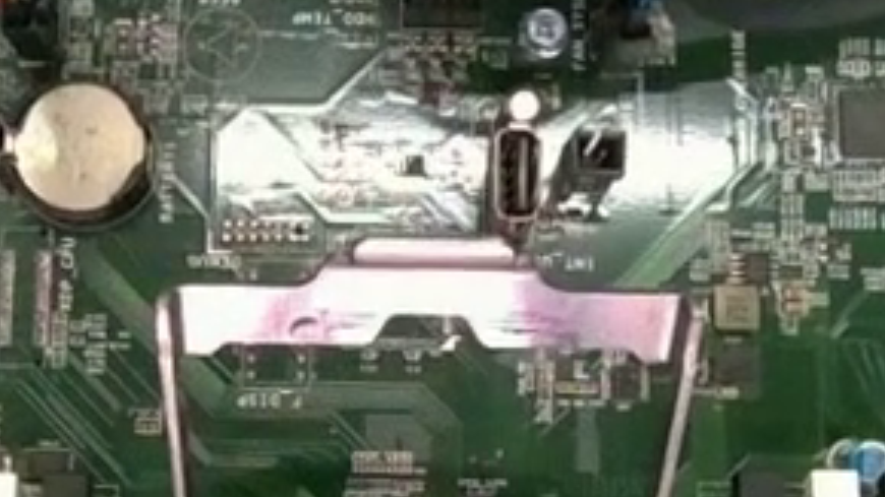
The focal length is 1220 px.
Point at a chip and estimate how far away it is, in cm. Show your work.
Location: (871, 111)
Opposite edges: (875, 86), (875, 163)
Size in the image = 163 - 86 = 77 px
Actual size: about 1.2 cm
Distance = focal length * actual size / size in the image = 1220 * 1.2 / 77 = 19.0 cm
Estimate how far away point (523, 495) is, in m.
0.181
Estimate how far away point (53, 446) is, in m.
0.182
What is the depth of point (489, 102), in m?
0.189
